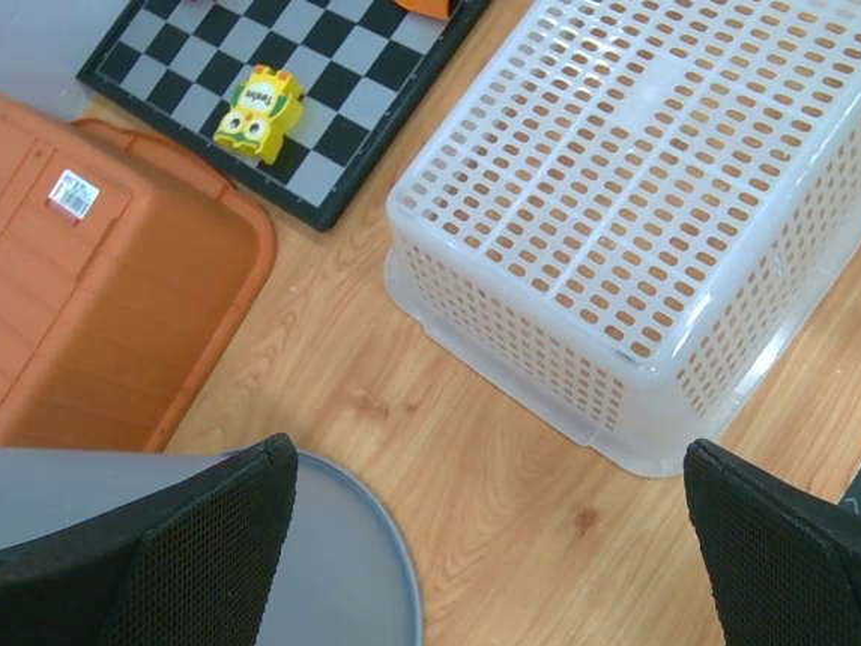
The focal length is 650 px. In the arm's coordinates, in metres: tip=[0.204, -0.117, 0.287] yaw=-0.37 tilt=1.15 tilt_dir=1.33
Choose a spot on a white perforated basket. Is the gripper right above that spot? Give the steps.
White perforated basket: at (645, 188)
Spot straight below the gripper: (607, 508)
Error right in the image ≈ 0.035 m
Error up in the image ≈ 0.162 m
Image right, in the arm's axes = (cos(yaw), sin(yaw)) = (cos(-0.37), sin(-0.37)) = (0.932, -0.362)
Image up, in the arm's axes = (-sin(yaw), cos(yaw)) = (0.362, 0.932)
Move = error right · image right + error up · image up = 0.035 · (0.932, -0.362) + 0.162 · (0.362, 0.932) = (0.091, 0.138) m
Target = tip + move = (0.204, -0.117) + (0.091, 0.138) = (0.295, 0.021) m
Distance to move = √(0.091² + 0.138²) = 0.165 m
Lined up (within 0.02 m)? 0.165 ≥ 0.02, so no
